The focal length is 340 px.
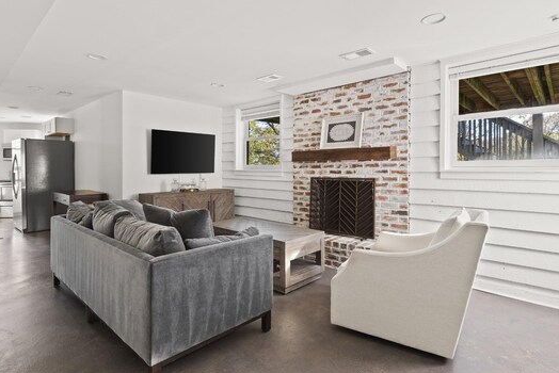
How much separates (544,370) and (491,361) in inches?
11.0

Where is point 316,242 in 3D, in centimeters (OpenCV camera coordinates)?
(38, 59, 363)

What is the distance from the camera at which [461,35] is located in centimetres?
303

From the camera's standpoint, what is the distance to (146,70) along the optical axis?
13.2ft

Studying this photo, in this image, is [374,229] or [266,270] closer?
[266,270]

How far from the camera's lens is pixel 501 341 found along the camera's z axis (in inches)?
98.1

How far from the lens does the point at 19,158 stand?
19.9 feet

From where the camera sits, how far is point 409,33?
9.78 feet

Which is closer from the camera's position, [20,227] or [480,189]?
[480,189]

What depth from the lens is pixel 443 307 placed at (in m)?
2.17

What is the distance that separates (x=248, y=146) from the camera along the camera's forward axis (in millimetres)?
6182

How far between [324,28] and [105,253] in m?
2.42

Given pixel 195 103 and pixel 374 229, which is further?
pixel 195 103

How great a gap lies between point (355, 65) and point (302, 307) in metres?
2.66

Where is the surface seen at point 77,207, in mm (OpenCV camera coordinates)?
(-1944, 199, 3239)

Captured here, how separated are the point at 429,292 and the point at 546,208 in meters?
1.79

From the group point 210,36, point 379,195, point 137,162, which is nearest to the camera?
point 210,36

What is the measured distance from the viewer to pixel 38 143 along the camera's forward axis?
607 centimetres

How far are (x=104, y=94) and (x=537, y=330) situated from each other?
5963 millimetres

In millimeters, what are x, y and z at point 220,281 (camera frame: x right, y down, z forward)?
(-374, 597, 2155)

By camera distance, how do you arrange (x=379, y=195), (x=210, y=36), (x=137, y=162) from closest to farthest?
(x=210, y=36) < (x=379, y=195) < (x=137, y=162)

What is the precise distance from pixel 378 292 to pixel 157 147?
4.11 metres

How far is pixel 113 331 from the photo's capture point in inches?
92.3
